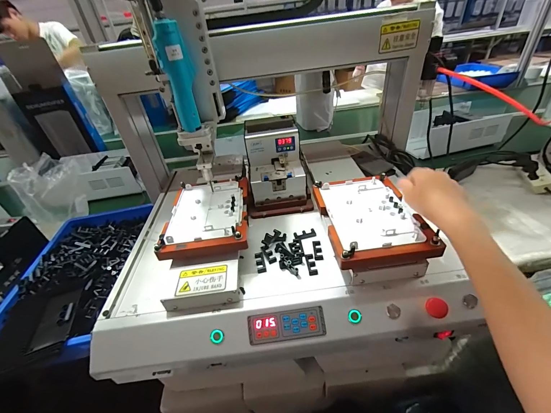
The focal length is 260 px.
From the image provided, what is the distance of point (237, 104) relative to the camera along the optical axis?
169.5 centimetres

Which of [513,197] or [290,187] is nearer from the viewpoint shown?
[290,187]

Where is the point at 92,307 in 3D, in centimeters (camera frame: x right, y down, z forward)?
(-39.0, 21.6, 55.0)

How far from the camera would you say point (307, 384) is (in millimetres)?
614

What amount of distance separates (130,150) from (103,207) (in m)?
0.494

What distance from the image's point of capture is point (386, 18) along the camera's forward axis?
507mm

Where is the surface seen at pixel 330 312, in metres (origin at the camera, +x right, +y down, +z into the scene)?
(0.085, 0.163, 0.398)

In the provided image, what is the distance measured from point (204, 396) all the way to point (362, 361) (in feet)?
1.297

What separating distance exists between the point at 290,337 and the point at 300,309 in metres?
0.043

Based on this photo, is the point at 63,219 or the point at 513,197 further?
the point at 63,219

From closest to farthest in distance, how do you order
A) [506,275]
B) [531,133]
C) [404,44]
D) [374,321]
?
[506,275]
[374,321]
[404,44]
[531,133]

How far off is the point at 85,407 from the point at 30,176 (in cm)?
74.3

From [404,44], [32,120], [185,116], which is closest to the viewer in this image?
[185,116]

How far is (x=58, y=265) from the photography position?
2.078 feet

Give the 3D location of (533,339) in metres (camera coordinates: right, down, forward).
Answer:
(0.248, 0.127, 0.247)

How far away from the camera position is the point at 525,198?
75.0 centimetres

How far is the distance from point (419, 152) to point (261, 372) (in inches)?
38.22

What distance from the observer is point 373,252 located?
1.282ft

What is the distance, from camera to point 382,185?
0.524 metres

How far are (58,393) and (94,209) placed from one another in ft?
1.912

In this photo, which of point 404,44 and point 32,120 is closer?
point 404,44

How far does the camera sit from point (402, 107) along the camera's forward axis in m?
0.638

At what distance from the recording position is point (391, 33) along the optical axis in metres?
0.525
